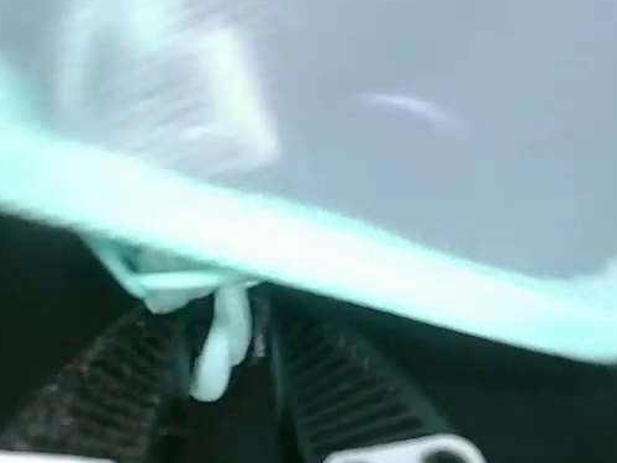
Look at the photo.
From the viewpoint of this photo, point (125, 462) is 0.081 m away.
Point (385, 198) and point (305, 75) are 0.030 m apart.
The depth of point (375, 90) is 0.112 m.
